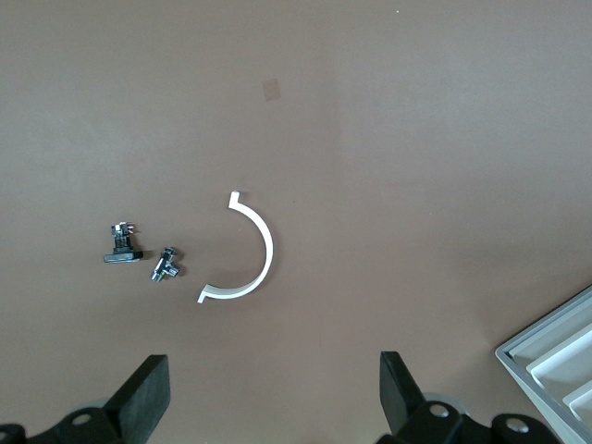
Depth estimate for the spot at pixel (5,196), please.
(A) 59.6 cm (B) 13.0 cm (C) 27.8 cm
(A) 59.6 cm
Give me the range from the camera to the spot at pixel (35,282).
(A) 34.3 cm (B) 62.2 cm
(B) 62.2 cm
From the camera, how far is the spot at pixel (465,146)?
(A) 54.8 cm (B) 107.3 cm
(A) 54.8 cm
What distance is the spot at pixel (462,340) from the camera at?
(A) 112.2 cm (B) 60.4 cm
(B) 60.4 cm
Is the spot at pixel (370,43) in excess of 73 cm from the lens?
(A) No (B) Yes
(A) No
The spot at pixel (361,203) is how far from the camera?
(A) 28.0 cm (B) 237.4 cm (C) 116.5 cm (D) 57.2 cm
(D) 57.2 cm
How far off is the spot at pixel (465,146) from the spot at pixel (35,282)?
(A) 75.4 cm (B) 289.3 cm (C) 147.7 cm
(A) 75.4 cm
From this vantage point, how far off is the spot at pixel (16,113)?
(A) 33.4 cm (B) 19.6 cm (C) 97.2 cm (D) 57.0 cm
(D) 57.0 cm
